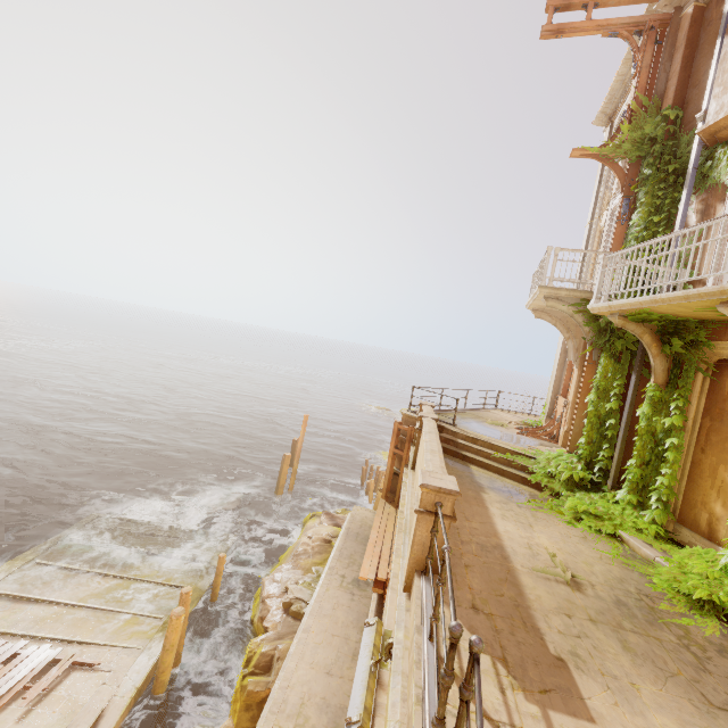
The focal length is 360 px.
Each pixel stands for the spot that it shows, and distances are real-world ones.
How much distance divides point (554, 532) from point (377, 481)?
758 inches

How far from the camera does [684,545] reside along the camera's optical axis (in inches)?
275

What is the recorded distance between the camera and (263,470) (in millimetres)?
28469

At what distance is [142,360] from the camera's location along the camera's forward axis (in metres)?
72.5

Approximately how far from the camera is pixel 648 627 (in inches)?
181

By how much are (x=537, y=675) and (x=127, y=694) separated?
1113 centimetres

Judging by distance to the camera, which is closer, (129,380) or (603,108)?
(603,108)

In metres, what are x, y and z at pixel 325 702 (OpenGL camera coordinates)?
(-0.79, -6.98, -7.51)

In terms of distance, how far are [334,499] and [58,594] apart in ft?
51.3

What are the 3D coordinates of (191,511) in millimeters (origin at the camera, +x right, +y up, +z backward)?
(-9380, -8018, -19812)

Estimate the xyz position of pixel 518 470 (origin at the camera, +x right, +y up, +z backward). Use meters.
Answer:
(4.21, -2.91, -9.95)

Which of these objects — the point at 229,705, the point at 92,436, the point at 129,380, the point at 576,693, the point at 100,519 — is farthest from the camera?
the point at 129,380

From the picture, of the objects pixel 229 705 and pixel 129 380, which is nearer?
pixel 229 705

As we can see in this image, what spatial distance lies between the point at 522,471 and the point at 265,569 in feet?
43.4

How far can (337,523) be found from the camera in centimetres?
1823

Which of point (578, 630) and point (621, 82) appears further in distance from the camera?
point (621, 82)

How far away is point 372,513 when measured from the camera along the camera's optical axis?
637 inches

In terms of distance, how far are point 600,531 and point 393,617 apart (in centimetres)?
459

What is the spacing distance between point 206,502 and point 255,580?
7.28 metres

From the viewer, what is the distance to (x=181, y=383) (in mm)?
55938

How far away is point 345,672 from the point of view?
8250 millimetres

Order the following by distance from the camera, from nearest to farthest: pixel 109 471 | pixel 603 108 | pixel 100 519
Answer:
1. pixel 603 108
2. pixel 100 519
3. pixel 109 471

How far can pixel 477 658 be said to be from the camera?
2.44 m
